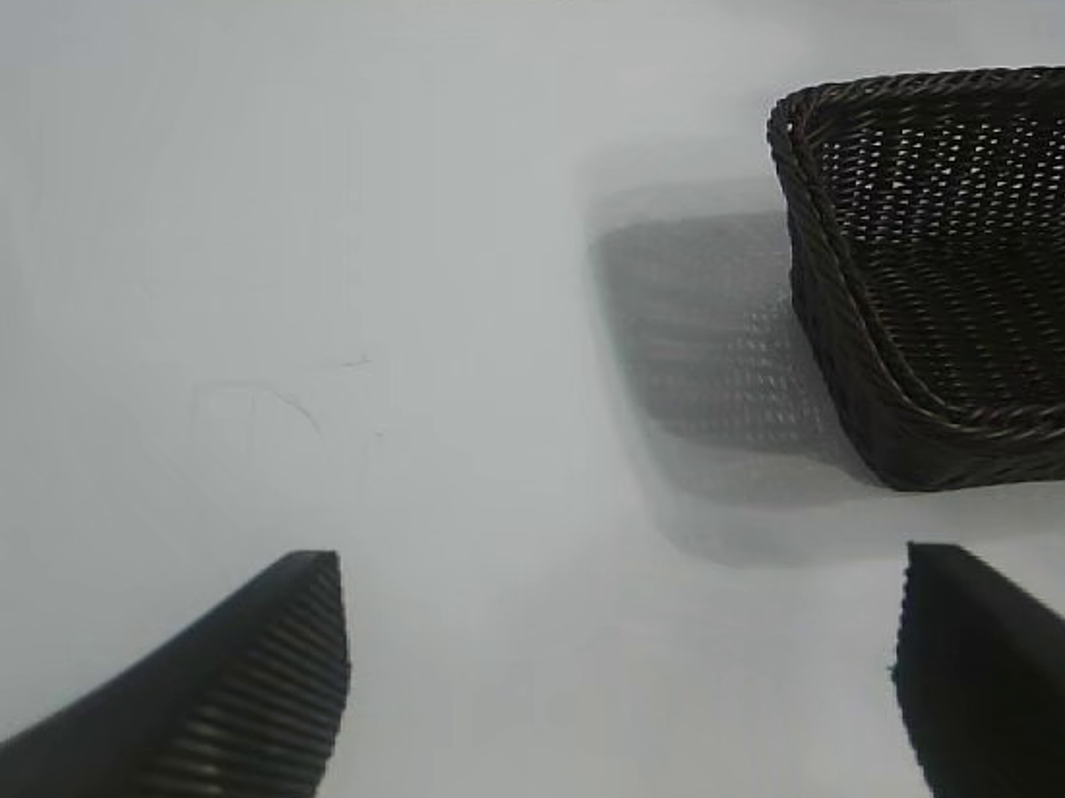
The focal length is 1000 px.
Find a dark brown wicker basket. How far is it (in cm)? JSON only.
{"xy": [1017, 237], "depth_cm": 52.4}
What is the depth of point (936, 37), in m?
0.670
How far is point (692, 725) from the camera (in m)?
0.361
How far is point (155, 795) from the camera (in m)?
0.071
